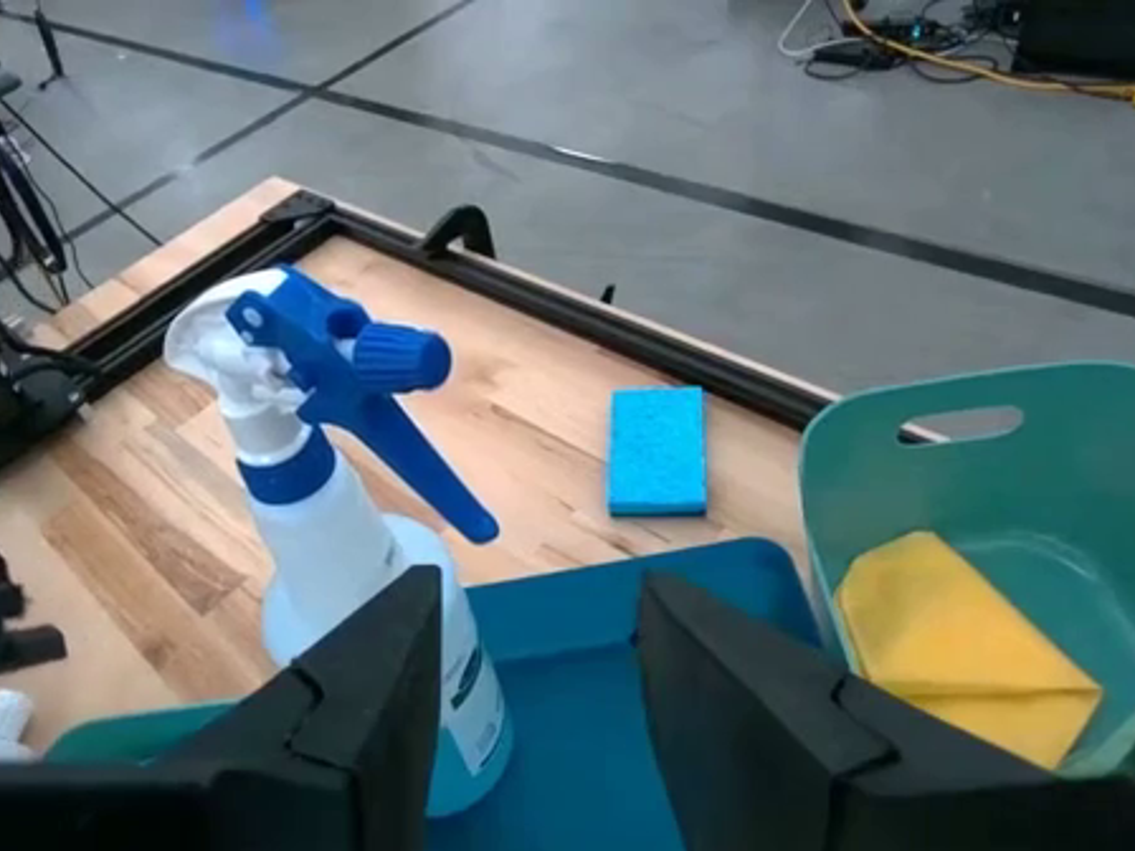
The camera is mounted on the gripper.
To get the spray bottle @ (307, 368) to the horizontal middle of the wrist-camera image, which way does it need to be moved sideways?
Right.
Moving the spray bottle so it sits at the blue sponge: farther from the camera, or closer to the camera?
Farther.
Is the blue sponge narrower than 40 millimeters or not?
No.
